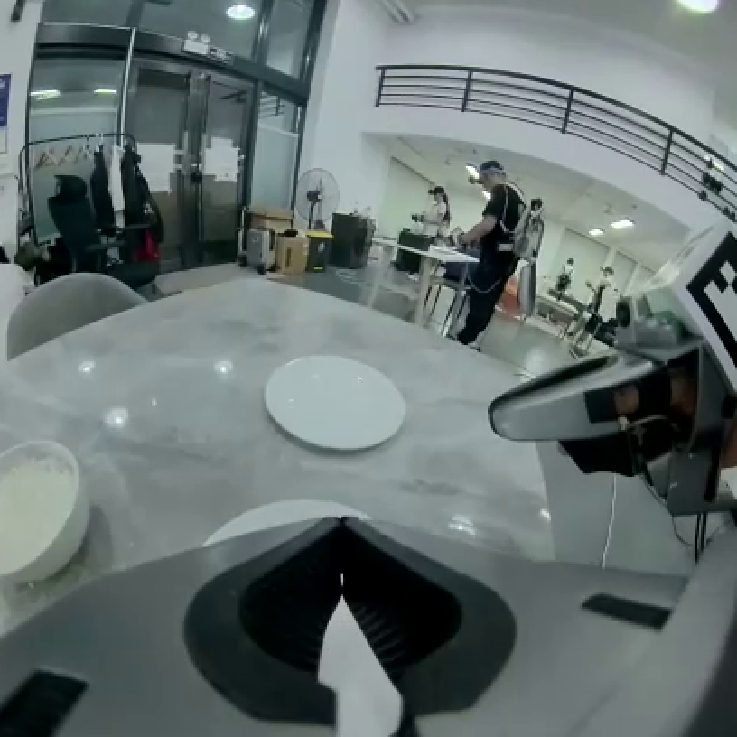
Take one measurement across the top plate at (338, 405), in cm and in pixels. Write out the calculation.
True size ≈ 15.3 cm
Edges: (266, 403), (403, 403)
Size in the image = 403 − 266 = 137 px
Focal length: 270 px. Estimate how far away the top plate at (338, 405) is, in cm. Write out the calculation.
Distance = focal length × true size ÷ size in the image = 270 × 15.3 ÷ 137 = 30.2 cm
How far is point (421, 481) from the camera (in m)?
0.23
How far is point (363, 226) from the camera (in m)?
3.63
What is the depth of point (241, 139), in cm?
261.0
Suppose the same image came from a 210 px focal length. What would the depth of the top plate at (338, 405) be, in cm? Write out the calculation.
Distance = focal length × true size ÷ size in the image = 210 × 15.3 ÷ 137 = 23.5 cm
